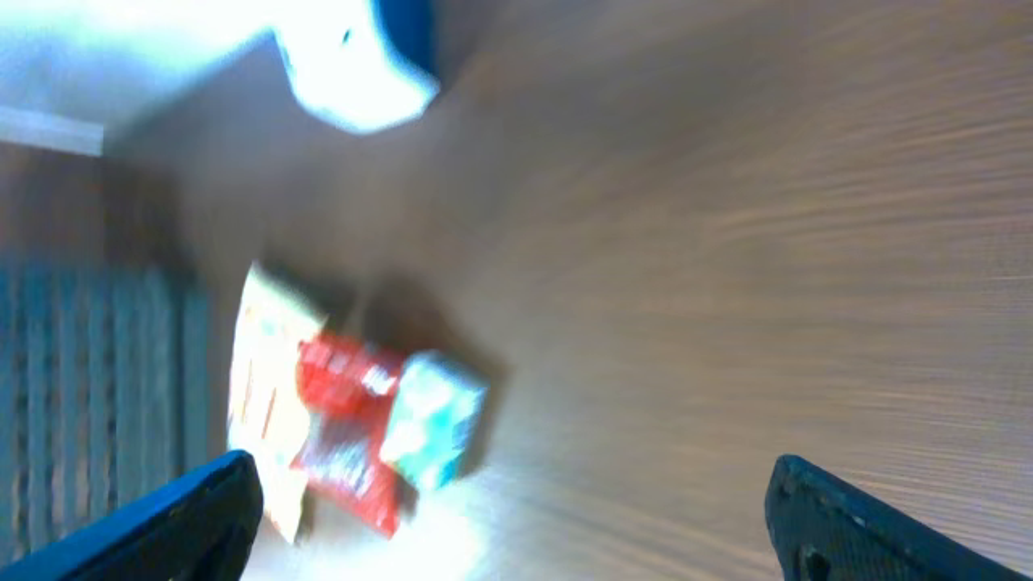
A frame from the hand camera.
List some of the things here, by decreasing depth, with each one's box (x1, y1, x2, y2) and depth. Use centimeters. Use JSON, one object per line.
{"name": "gray ribbed plastic bin", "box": [0, 265, 208, 563], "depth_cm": 54.1}
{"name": "red and white packet", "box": [292, 334, 402, 537], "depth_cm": 38.0}

